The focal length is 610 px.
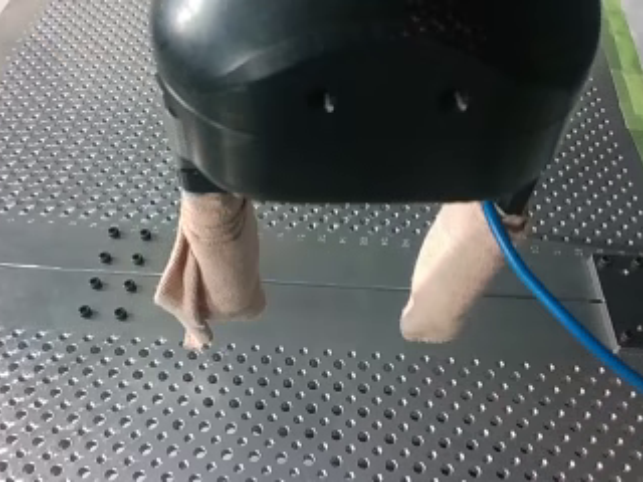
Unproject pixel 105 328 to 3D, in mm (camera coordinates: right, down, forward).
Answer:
(-182, 74, 510)

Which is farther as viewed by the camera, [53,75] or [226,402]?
[53,75]

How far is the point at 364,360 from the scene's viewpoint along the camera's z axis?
19.58 inches

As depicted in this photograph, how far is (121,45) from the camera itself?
786 mm

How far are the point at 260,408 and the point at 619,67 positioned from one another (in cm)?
62.5

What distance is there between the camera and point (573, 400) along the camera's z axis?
48.1 centimetres

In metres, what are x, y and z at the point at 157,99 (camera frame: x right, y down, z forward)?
(-0.191, -0.165, 0.715)

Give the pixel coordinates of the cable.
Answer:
(577, 332)

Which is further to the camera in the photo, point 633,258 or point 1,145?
point 1,145

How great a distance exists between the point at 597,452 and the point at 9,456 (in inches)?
16.99

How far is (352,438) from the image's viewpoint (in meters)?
0.453

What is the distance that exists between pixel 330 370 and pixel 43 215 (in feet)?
1.059

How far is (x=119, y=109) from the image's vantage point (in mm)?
701

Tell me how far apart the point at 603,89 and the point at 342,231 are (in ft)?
1.294

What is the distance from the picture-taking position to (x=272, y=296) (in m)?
0.536

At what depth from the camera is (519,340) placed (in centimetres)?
51.5

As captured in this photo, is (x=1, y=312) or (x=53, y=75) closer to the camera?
(x=1, y=312)

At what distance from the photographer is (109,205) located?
0.603 metres
